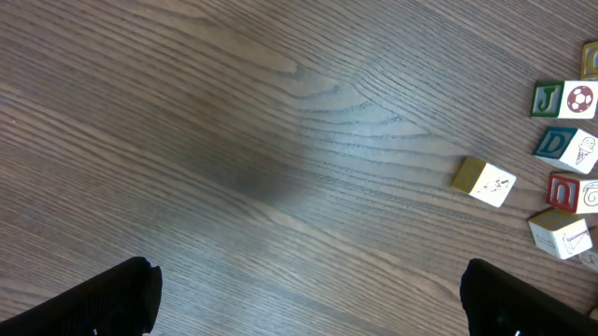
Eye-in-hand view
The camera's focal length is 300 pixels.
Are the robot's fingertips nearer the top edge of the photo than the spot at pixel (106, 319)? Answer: Yes.
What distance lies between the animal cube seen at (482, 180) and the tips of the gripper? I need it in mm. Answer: 218mm.
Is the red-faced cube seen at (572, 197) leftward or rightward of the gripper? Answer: Right.
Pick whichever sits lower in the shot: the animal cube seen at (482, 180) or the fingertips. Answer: The fingertips.
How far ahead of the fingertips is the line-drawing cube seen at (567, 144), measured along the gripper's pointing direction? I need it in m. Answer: 0.164m.
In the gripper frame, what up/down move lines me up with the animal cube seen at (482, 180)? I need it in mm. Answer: 47mm down.
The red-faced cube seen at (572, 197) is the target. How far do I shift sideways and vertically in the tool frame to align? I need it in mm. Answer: 240mm to the right, then 67mm down.
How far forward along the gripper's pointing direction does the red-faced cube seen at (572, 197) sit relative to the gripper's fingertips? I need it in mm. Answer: 156mm.
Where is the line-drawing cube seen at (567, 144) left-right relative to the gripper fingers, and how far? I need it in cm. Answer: 22.4cm to the right.
